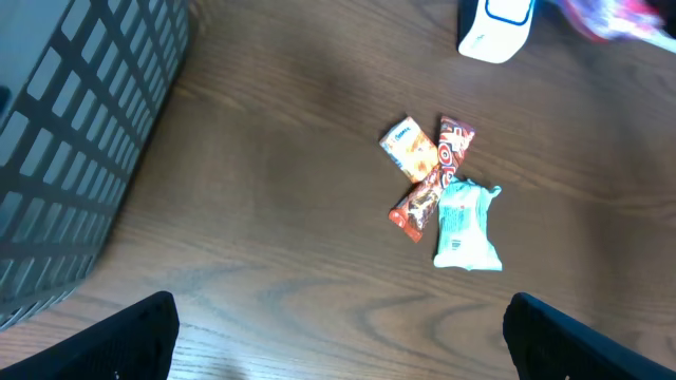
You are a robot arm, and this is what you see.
1. Give me the range from the camera to the teal packet. (in centimeters) Round it.
46cm
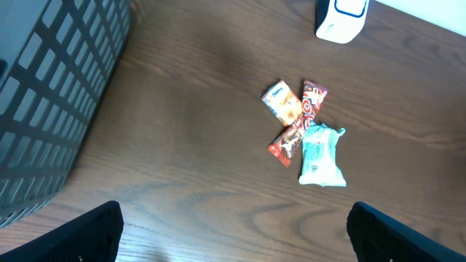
2. Give me the range from the camera to the teal packet. (in centimeters) Round it.
46cm
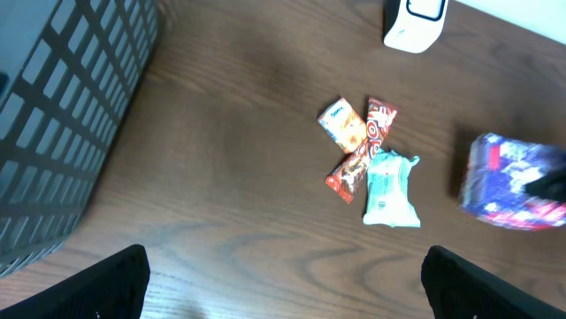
3. Give me the range from the camera to the teal packet. (in centimeters) Round it.
43cm
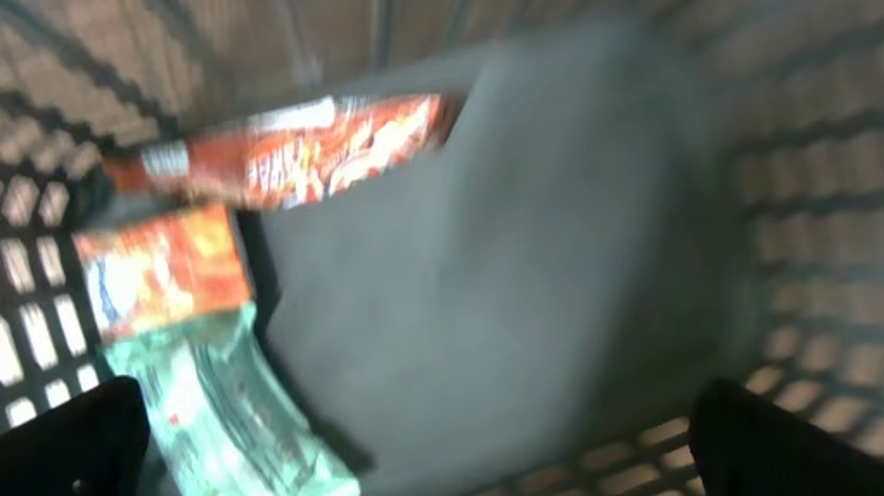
4. Give me the range from the camera to the green packet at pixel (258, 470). (in centimeters) Round it.
28cm
